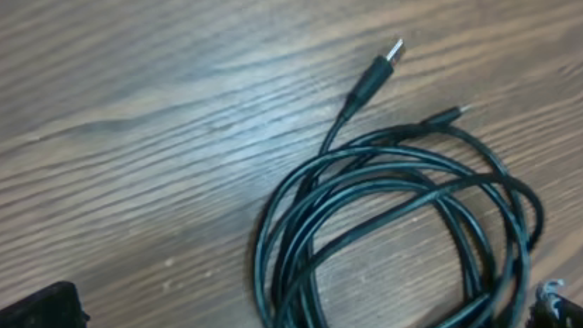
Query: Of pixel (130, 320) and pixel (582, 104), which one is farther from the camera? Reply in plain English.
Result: Pixel (582, 104) is more distant.
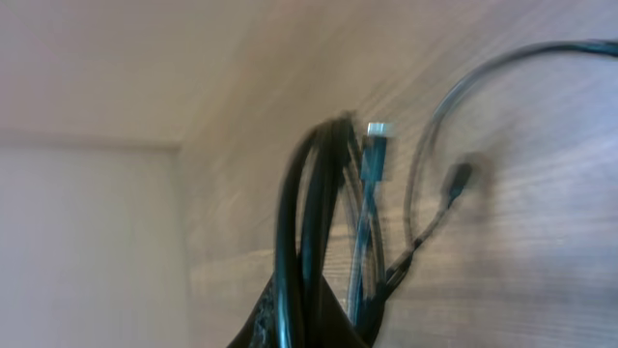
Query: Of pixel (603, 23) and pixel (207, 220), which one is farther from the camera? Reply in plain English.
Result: Pixel (207, 220) is more distant.
